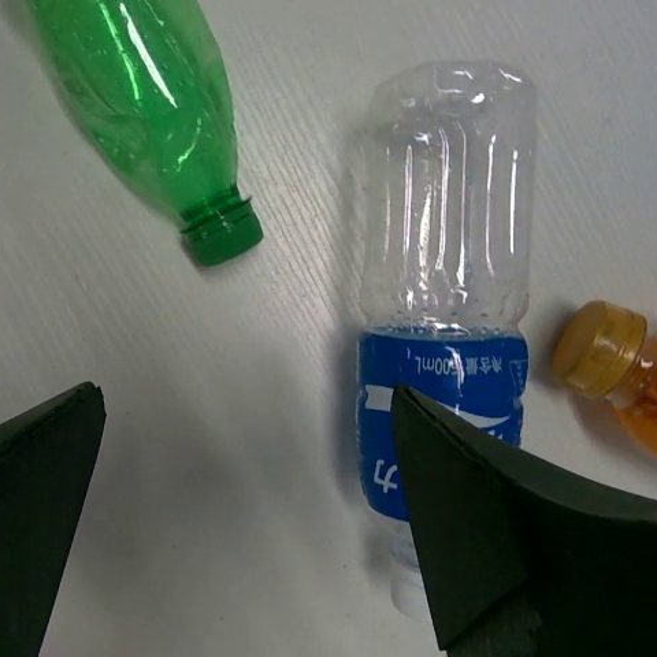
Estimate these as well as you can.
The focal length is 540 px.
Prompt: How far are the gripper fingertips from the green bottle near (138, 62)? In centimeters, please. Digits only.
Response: 12.2

